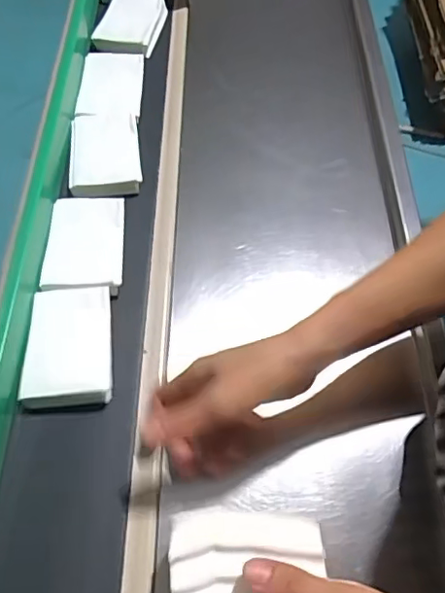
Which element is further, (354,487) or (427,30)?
(427,30)

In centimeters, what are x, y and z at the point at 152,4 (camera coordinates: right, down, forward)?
(-9.6, -39.7, 72.5)

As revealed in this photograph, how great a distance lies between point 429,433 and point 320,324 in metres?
0.193

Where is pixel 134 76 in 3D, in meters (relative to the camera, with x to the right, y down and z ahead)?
(-0.105, -0.262, 0.638)

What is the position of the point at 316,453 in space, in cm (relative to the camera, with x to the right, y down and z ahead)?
(7.7, 12.8, 45.8)

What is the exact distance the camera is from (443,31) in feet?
5.329

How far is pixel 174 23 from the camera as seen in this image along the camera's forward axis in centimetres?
78.1

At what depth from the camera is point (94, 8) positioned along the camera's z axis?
2.426 ft

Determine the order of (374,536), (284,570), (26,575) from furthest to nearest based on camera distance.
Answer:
(26,575) > (374,536) > (284,570)

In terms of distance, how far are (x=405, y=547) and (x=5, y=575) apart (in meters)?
0.366

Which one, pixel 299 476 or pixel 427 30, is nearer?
pixel 299 476

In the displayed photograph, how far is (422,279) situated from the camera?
0.384m

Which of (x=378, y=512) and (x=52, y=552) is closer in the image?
(x=378, y=512)

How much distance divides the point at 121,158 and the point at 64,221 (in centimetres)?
12.9

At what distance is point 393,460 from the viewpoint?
45.6 cm

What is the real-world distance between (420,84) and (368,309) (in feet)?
5.087

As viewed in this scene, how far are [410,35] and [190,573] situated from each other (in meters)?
1.819

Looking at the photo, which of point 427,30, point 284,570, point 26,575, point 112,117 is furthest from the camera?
point 427,30

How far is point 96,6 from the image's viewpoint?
2.460 feet

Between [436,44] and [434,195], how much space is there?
1.662ft

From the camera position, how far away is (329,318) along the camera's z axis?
38.7cm

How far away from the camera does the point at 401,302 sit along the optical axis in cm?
38.4

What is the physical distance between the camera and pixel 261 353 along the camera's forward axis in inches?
15.15
